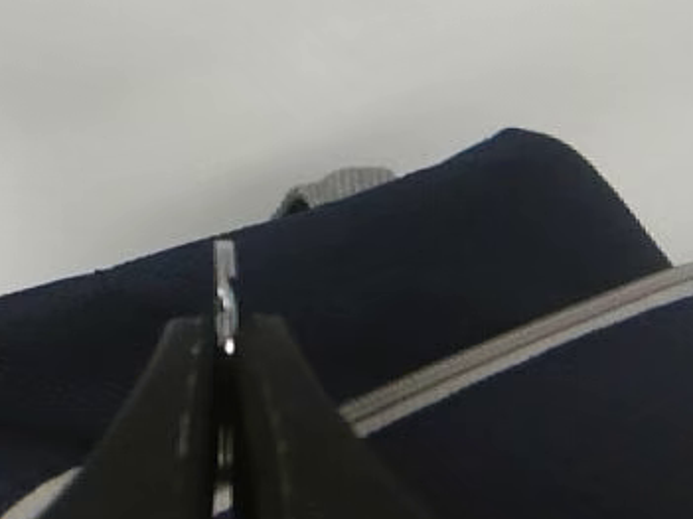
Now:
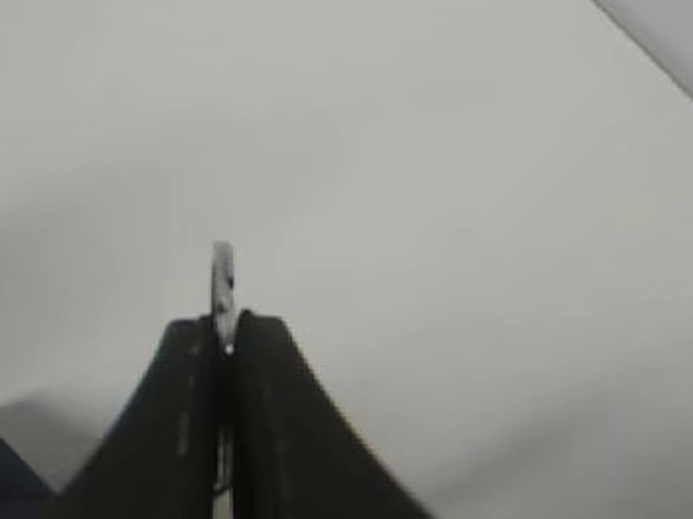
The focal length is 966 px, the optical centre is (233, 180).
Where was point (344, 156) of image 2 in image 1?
[616, 152]
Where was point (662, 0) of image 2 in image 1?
out of view
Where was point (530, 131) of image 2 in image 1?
out of view
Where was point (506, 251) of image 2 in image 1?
out of view
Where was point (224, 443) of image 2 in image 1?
on the gripper
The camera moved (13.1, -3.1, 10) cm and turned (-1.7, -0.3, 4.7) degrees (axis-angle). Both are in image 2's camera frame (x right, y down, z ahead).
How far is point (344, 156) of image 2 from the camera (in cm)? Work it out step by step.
Same point in image 1: (616, 152)
Lens distortion: small
Without the rotation = (616, 152) rotated by (1.7, 0.3, -4.7) degrees = (618, 92)
Disparity in x = 618 − 344 = 274 px
Pixels from centre = 618 − 233 = 385 px
Depth = (focal length × move right − pixels from centre × move ahead) ÷ disparity = (966 × 13.1 − 385 × 10) ÷ 274 = (12654.6 − 3850) ÷ 274 = 8804.6 ÷ 274 = 32.1 cm
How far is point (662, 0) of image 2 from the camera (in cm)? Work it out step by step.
Same point in image 1: out of view, so can't triangulate
Estimated depth ≈ 32.2 cm
